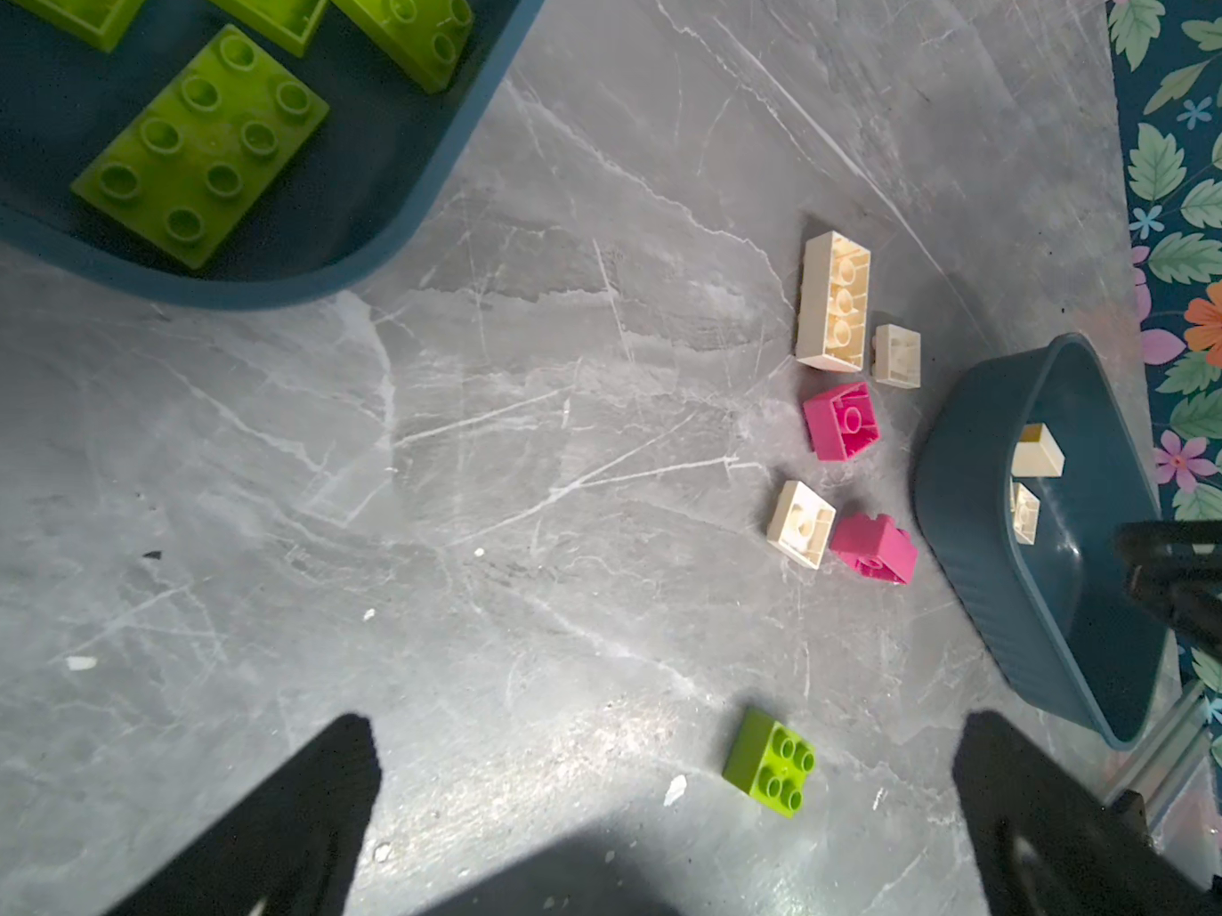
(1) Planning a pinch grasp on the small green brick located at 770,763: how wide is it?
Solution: Around 1.5 in
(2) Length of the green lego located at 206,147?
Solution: Around 2.5 in
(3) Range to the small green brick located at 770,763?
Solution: Around 10.7 in
